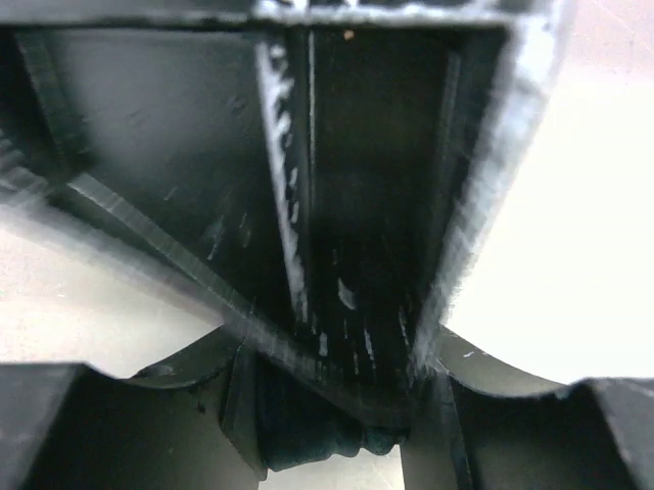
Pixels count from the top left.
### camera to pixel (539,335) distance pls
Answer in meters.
0.151 m

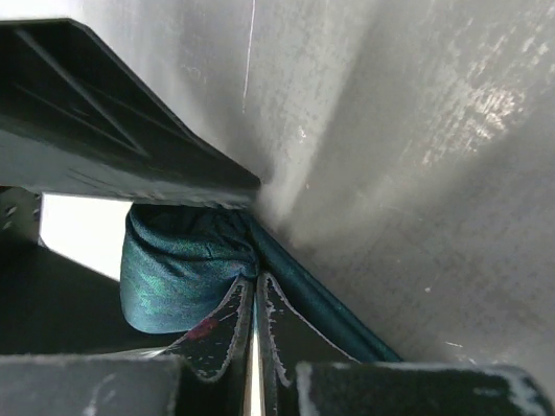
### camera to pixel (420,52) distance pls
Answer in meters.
0.089 m

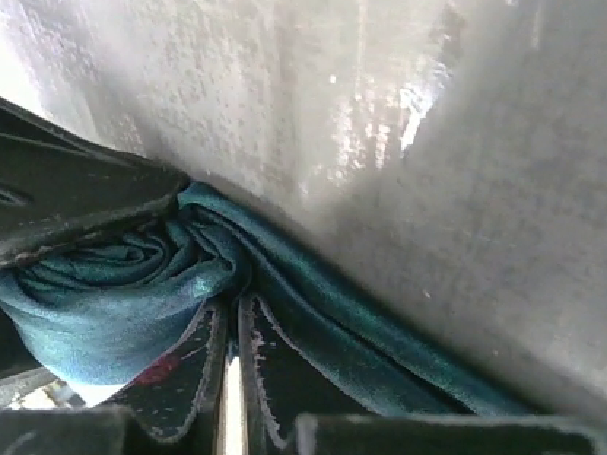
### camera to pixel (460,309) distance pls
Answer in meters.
0.098 m

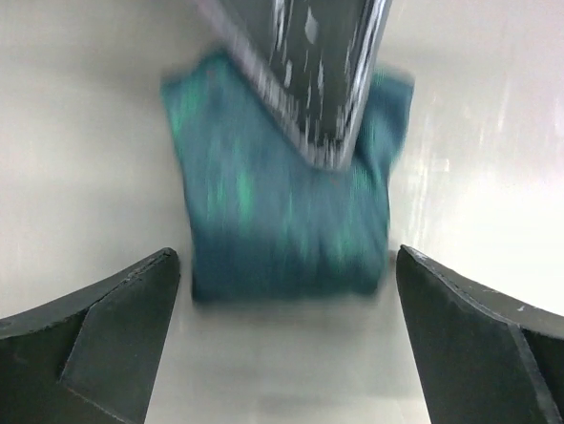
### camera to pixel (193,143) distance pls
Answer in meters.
0.105 m

